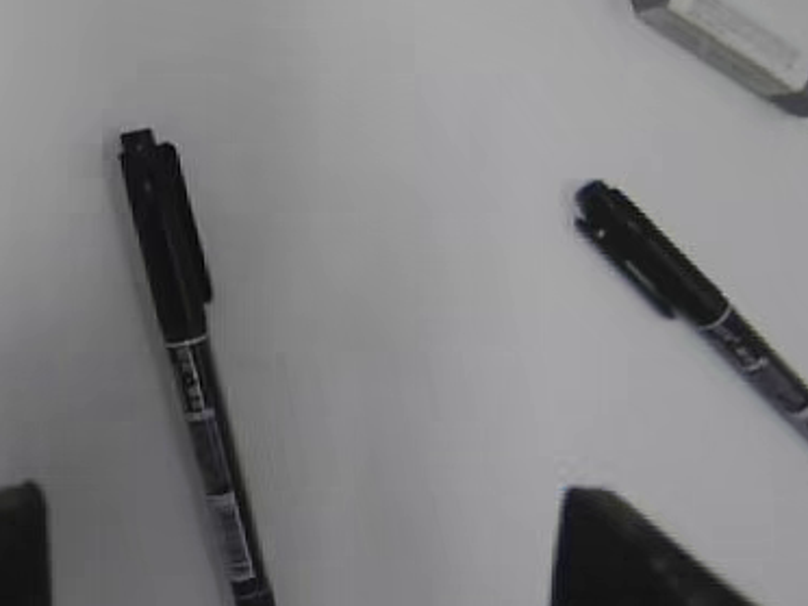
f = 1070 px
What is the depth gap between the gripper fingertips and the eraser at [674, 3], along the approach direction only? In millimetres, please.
Still 174 mm.
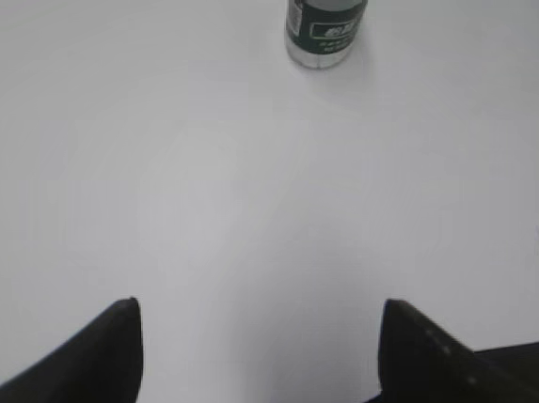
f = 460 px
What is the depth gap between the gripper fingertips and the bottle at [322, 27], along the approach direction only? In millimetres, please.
Still 261 mm.
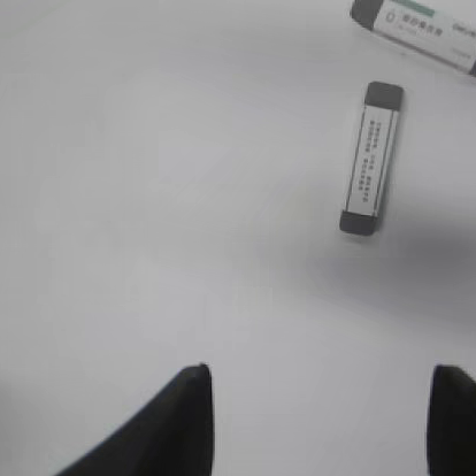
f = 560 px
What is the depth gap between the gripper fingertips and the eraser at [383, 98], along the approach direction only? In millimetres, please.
Still 153 mm.
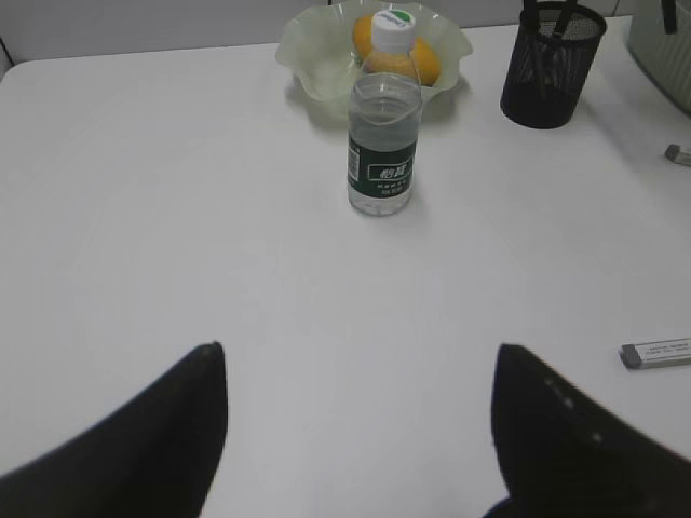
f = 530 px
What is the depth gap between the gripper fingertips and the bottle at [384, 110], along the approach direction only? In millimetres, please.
Still 312 mm.
